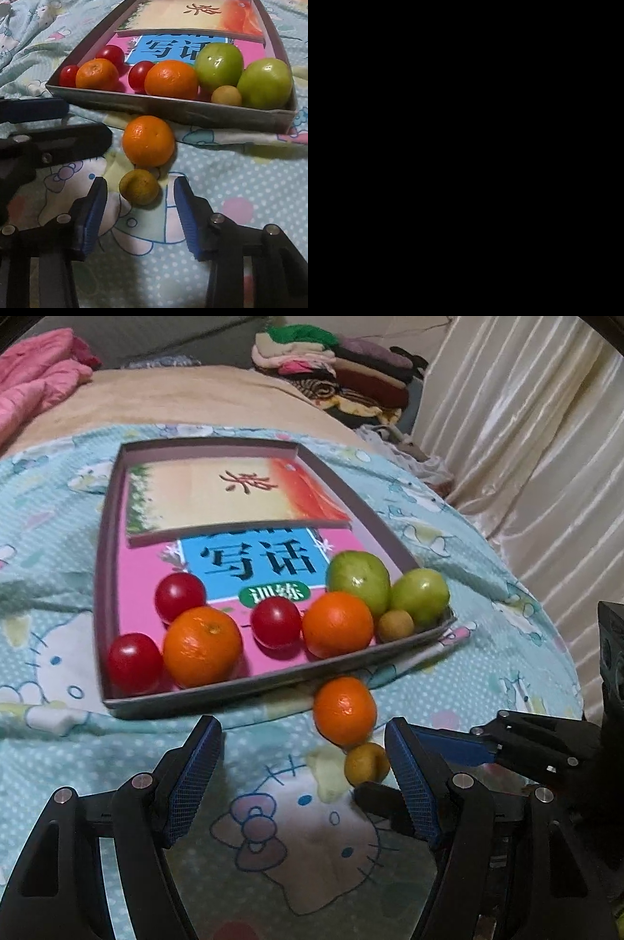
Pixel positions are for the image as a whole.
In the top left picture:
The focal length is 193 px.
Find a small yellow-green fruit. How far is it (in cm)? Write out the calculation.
Pixel: (139, 187)
Opposite edges: (126, 173), (154, 201)
Size in the image = √((154 - 126)² + (201 - 173)²) = 40 px
Physical size ≈ 2.8 cm
Distance from the camera = focal length · physical size / size in the image = 193 · 2.8 / 40 = 13.5 cm
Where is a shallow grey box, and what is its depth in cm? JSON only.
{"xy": [169, 105], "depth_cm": 13.2}
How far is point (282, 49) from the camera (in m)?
0.135
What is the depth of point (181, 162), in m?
0.138
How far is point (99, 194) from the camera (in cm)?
9.9
